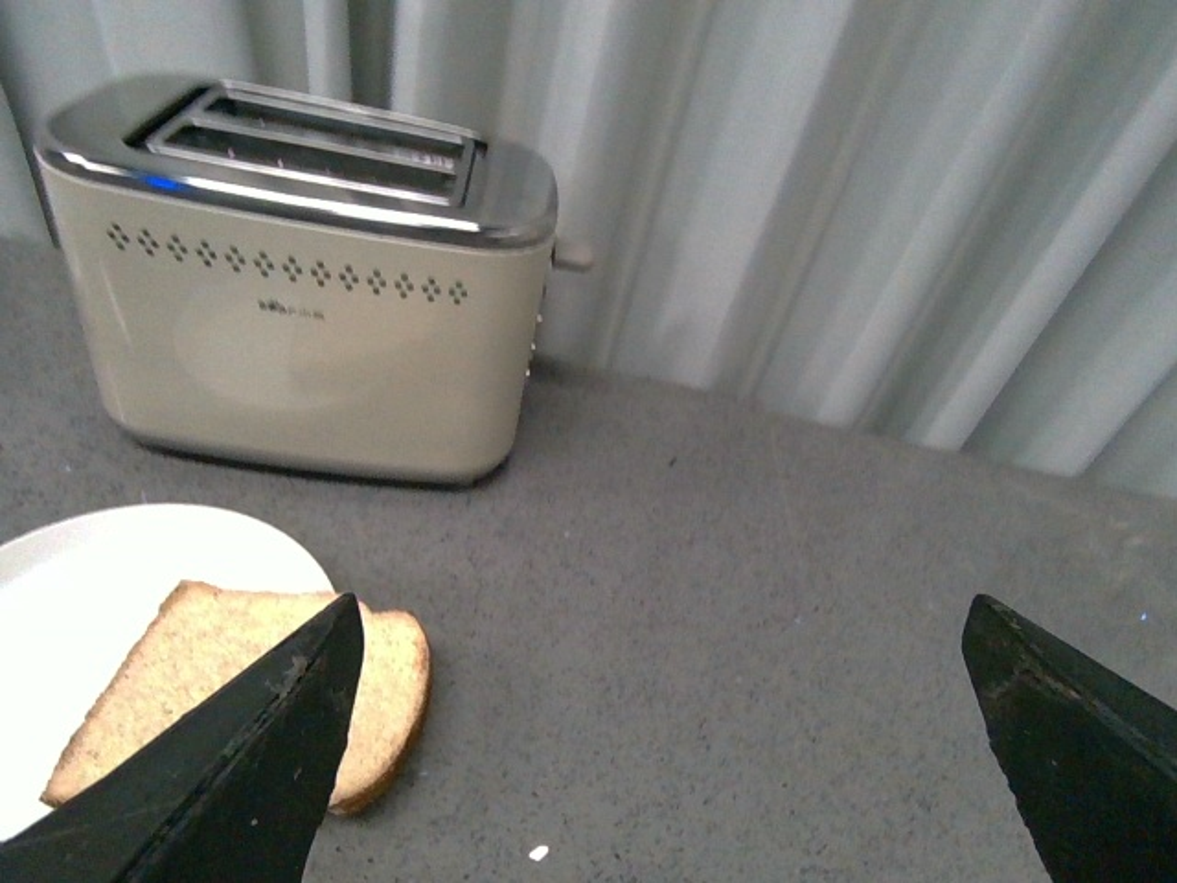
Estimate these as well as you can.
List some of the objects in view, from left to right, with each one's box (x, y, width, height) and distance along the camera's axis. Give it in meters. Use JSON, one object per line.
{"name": "white plate", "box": [0, 504, 333, 337], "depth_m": 0.360}
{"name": "beige metal toaster", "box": [37, 75, 520, 407], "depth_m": 0.360}
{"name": "toasted bread slice", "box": [42, 581, 388, 234], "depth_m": 0.335}

